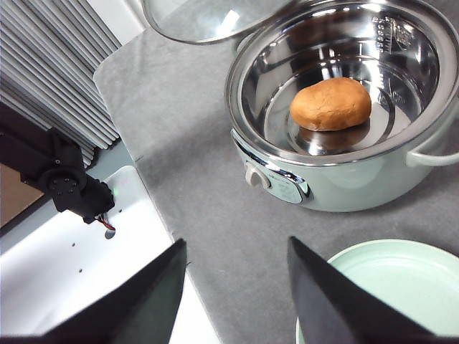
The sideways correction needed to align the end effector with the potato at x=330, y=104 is 10.8 cm to the right.
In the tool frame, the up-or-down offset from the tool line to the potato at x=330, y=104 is 1.0 cm up.
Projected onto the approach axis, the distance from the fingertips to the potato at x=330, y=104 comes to 26.5 cm.
